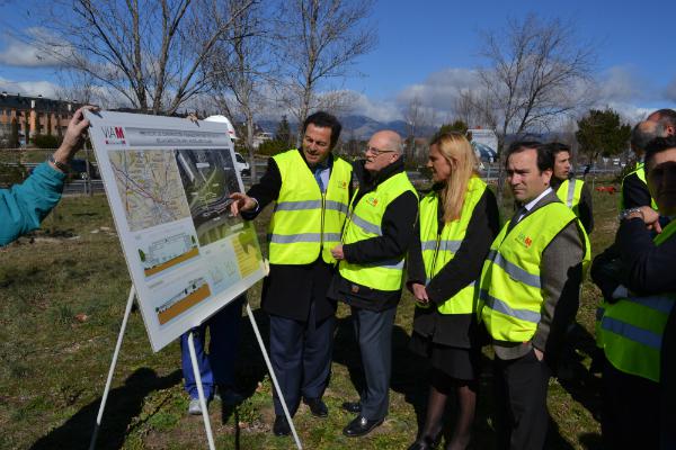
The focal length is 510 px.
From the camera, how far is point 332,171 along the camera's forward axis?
3.88 m

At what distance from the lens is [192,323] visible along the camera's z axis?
2.87m

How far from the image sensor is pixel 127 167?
2639mm

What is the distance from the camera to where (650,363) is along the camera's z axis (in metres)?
2.22

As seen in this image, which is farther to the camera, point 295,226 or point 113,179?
point 295,226

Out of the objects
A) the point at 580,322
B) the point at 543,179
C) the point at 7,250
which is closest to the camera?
the point at 543,179

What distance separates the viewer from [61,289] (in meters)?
7.36

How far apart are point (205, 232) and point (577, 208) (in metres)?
3.54

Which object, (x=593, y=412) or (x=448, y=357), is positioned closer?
(x=448, y=357)

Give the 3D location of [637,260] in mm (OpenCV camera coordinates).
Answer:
(1256, 149, 2125)

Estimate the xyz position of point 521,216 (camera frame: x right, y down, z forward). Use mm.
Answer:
(1010, -47, 2791)

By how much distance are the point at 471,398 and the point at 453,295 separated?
2.41 ft

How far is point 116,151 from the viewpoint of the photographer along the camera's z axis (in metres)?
2.58

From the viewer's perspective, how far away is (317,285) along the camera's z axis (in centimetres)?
387

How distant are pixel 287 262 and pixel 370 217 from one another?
702mm

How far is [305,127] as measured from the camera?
12.5ft

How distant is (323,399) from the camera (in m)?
4.36

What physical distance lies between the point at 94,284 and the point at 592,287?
24.6 feet

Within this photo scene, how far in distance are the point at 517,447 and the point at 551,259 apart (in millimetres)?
1094

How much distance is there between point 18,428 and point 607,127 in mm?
32698

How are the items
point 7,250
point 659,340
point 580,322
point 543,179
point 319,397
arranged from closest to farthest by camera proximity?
point 659,340
point 543,179
point 319,397
point 580,322
point 7,250

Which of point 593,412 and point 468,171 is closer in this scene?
point 468,171

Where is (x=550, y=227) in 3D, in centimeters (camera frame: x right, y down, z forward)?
(108, 1, 258)
